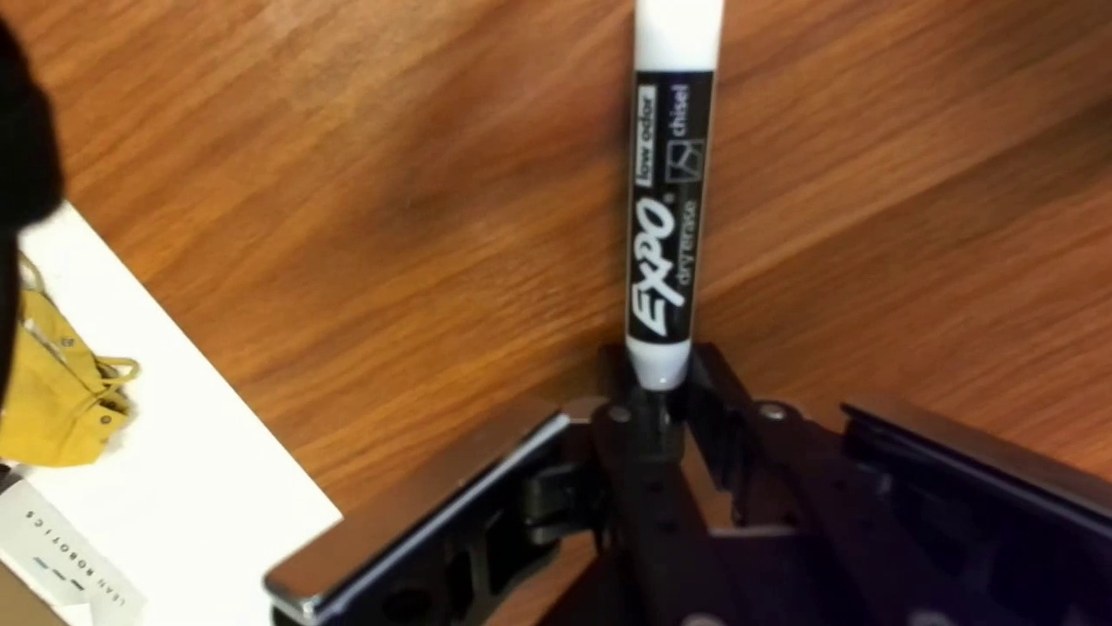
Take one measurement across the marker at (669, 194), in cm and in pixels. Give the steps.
True size ~ 1.6 cm
Edges: (630, 193), (703, 196)
Size in the image = sqrt((703 - 630)**2 + (196 - 193)**2) = 73 px
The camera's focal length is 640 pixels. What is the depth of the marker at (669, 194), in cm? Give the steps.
Depth = focal length * true size / size in the image = 640 * 1.6 / 73 = 14.0 cm
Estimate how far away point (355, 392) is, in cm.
18.9
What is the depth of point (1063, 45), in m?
0.15
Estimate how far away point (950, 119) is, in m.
0.16
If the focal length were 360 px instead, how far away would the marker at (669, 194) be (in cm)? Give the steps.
Depth = focal length * true size / size in the image = 360 * 1.6 / 73 = 7.9 cm
